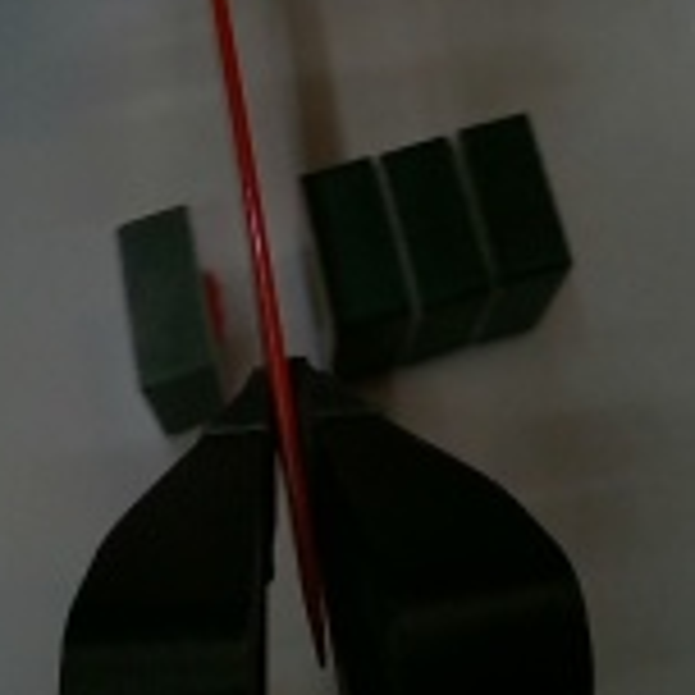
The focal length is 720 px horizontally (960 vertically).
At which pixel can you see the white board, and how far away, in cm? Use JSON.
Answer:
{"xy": [52, 116], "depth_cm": 24.2}

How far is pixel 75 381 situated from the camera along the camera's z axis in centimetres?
22.2

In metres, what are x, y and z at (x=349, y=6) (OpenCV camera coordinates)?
(0.001, -0.095, 0.261)

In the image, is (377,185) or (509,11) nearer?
(377,185)

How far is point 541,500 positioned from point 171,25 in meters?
0.18

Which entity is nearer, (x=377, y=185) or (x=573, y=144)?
(x=377, y=185)

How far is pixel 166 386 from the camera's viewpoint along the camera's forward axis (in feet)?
0.63

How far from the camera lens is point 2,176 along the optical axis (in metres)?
0.24

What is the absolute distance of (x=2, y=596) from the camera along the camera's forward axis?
0.676 feet

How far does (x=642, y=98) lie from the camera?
262mm

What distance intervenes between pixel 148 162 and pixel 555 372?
0.14 m

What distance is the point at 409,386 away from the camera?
0.23m

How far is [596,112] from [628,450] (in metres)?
0.09

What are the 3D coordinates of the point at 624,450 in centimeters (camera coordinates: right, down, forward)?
(8.5, 2.4, 23.4)

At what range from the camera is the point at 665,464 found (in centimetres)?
23.4

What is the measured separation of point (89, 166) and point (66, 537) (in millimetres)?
95

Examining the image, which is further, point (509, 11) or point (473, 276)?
point (509, 11)

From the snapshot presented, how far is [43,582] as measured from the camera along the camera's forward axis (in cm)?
20.8
